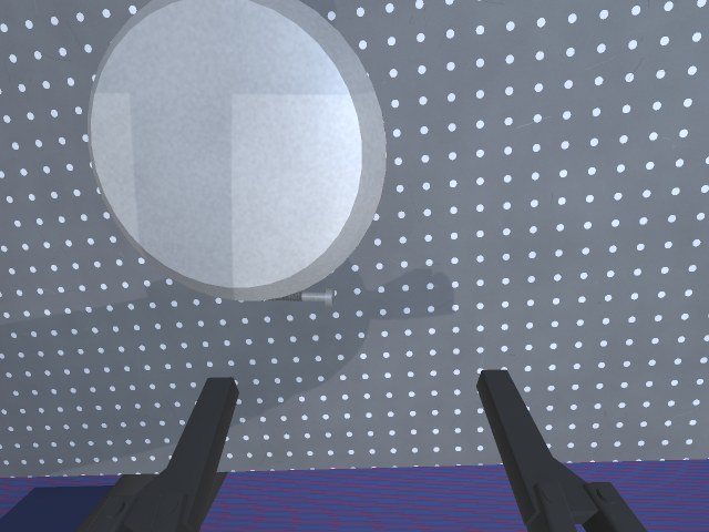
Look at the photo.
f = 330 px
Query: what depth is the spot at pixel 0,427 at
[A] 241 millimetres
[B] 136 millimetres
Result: [A]
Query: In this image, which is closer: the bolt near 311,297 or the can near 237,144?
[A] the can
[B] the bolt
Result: [A]
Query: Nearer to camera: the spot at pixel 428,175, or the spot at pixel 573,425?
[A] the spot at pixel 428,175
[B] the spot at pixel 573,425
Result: [A]
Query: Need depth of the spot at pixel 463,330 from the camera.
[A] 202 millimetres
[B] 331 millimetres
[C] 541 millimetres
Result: [A]
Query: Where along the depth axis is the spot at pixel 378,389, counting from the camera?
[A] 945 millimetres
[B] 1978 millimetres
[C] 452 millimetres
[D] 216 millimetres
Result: [D]
